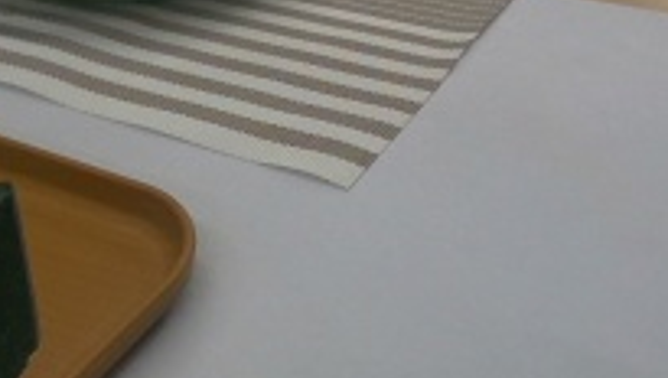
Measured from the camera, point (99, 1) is 38 centimeters away.
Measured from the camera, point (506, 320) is 20 centimeters away.
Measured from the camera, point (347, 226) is 23 centimeters away.
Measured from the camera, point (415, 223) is 23 centimeters away.
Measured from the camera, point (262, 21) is 37 centimeters away.
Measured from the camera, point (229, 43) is 34 centimeters away.
